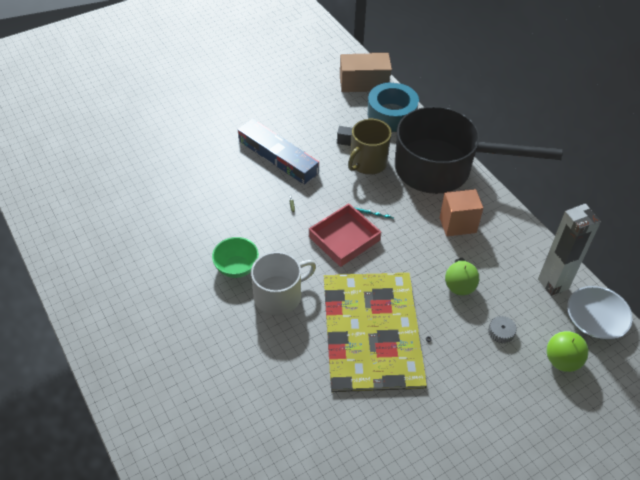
The mug at (369, 154) lies at roughly 157 cm from the camera.
From the lens, the block at (364, 71) is about 174 cm away.
In the depth comparison of the surface at (597, 262) and the surface at (492, 261), the closer one is the surface at (492, 261).
The range from the camera to the pot at (444, 144) is 167 cm.
